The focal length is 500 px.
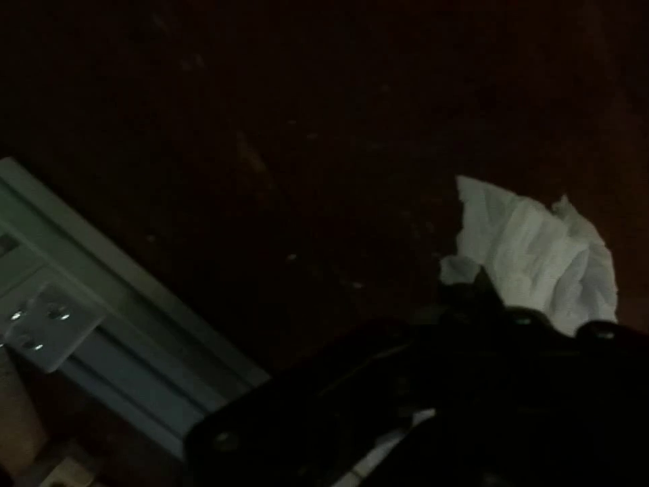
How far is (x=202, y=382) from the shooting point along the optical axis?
12.33 inches

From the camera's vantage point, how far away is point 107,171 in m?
0.287

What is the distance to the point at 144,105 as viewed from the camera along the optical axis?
0.848 ft

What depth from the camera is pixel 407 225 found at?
0.831 ft

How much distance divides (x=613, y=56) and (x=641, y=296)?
12.2cm

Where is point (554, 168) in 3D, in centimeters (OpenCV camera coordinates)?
(10.4, -3.4, 21.7)

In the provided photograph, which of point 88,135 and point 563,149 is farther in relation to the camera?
point 88,135

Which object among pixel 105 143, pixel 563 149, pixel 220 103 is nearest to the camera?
pixel 563 149

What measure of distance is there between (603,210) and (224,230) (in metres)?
0.197

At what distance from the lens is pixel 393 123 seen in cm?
22.7

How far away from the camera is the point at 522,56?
19.7 cm

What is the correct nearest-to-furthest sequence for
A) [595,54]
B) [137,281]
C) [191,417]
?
[595,54]
[137,281]
[191,417]

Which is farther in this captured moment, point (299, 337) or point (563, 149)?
point (299, 337)

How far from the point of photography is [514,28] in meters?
0.193

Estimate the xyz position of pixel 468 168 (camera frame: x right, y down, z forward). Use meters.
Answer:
(0.068, -0.035, 0.228)

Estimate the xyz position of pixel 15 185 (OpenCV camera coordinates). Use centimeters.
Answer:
(-17.0, -3.2, 29.2)

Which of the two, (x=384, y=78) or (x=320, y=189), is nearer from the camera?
(x=384, y=78)

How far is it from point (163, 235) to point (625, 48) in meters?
0.252

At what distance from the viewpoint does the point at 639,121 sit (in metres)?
0.197

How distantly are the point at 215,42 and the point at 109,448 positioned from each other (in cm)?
36.5

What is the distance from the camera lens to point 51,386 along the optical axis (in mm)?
409

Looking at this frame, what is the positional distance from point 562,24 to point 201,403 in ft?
0.945

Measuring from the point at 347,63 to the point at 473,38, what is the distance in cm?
5.5
